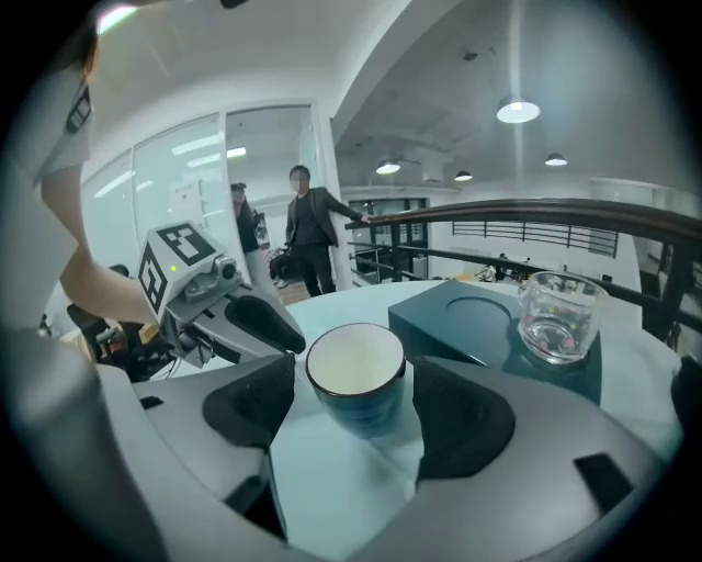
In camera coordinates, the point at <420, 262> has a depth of 6.50 m.
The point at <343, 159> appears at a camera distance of 3.88 m.
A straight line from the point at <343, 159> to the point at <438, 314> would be 4.91 m long.
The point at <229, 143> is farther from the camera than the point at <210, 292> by 2.29 m.
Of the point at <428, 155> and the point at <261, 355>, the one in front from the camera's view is the point at <261, 355>.
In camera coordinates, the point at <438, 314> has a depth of 0.18 m.
